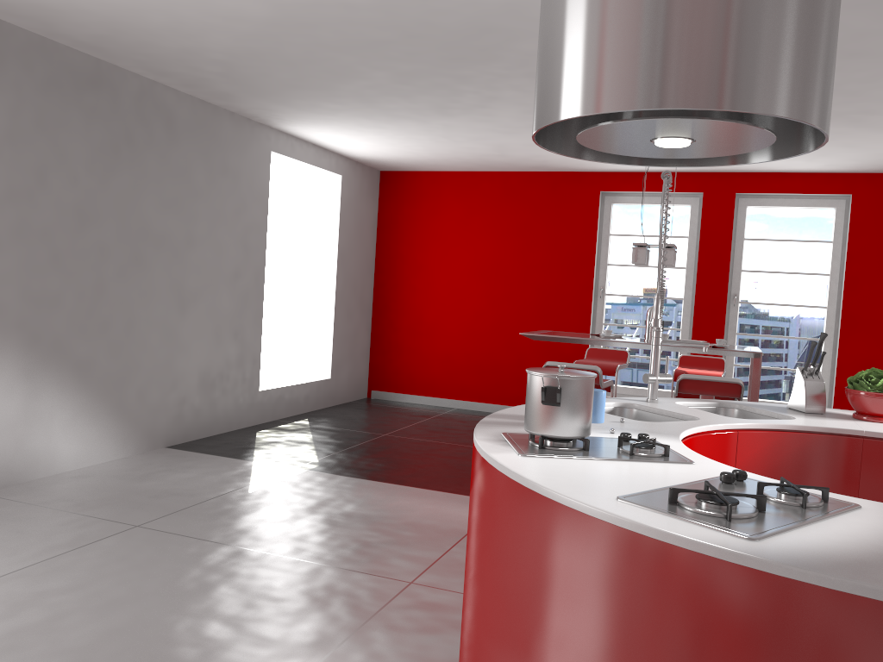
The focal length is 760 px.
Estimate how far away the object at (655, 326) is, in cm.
579.9
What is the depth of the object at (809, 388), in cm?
313.5
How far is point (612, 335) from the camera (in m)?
6.173
